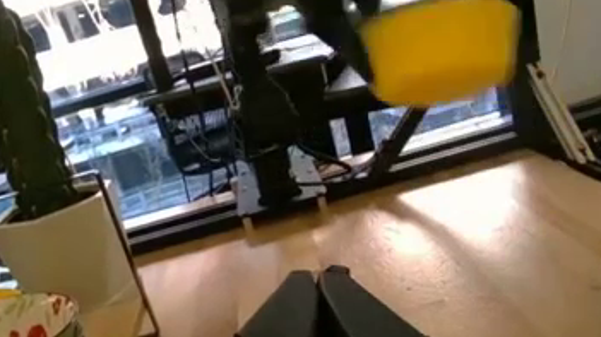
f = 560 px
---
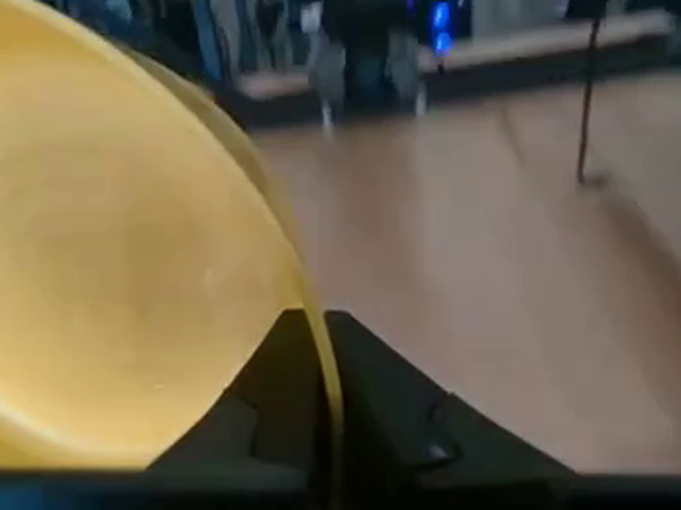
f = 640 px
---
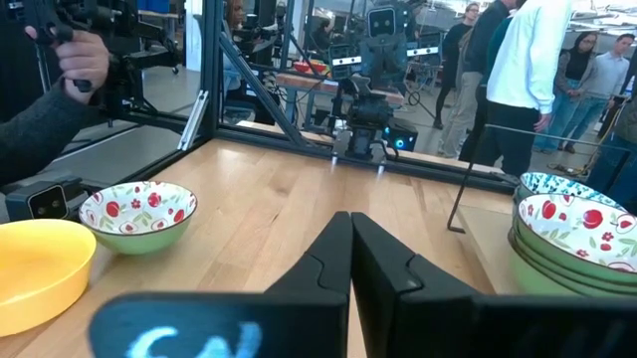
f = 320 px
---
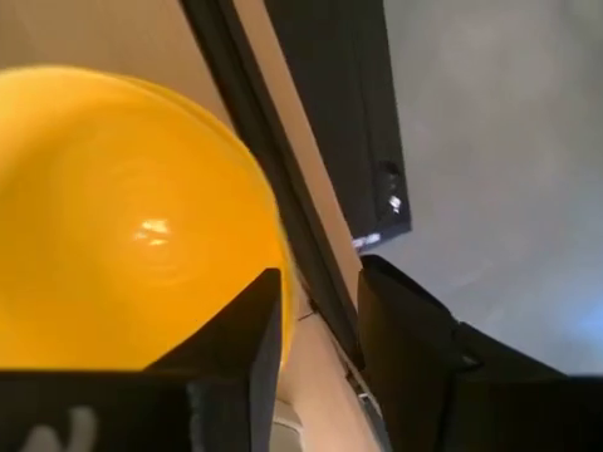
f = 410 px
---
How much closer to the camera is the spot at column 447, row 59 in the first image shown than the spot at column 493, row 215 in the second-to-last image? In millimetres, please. 99 millimeters
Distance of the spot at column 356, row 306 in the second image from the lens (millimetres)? 476 millimeters
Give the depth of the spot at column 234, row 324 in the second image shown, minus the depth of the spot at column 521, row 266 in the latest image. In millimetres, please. -1323 millimeters
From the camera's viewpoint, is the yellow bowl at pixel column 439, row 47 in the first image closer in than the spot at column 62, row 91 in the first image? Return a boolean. true
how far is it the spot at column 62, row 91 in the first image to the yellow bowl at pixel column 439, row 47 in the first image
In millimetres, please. 3209 millimeters
